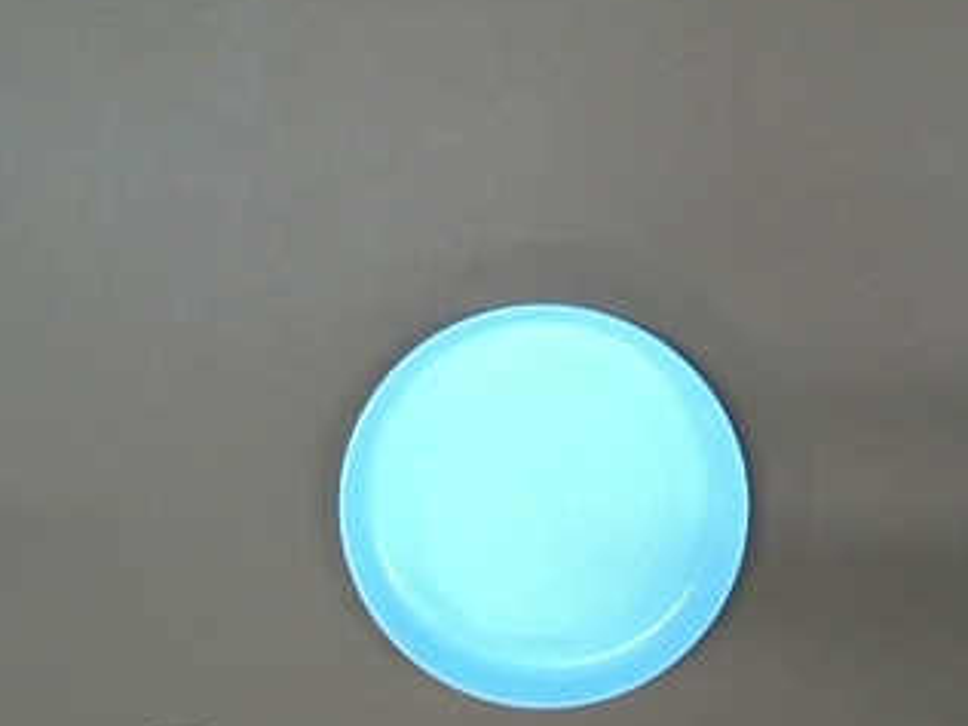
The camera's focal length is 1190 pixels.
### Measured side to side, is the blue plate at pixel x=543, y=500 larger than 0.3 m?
no

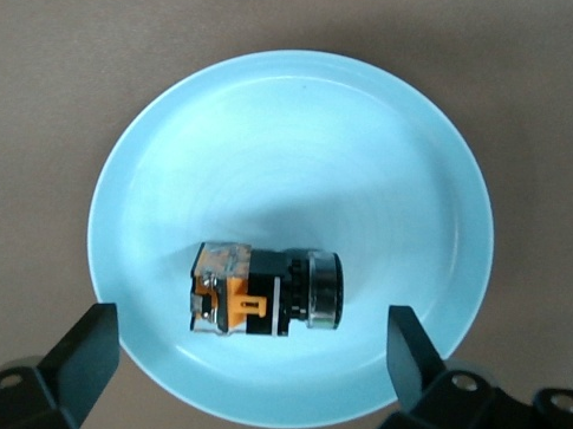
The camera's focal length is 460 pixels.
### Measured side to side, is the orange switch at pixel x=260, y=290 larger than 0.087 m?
no

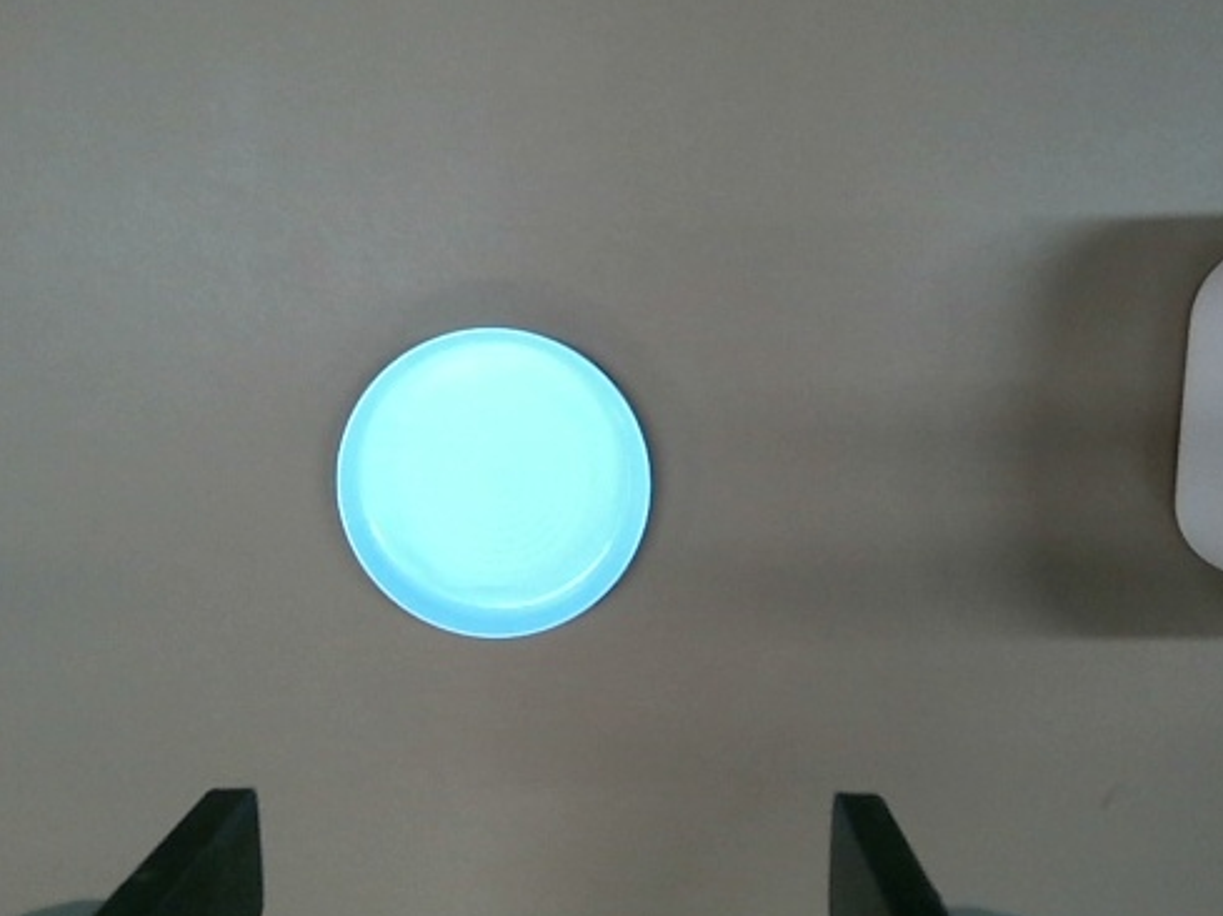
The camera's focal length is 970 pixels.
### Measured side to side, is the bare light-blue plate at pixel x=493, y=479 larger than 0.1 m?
yes

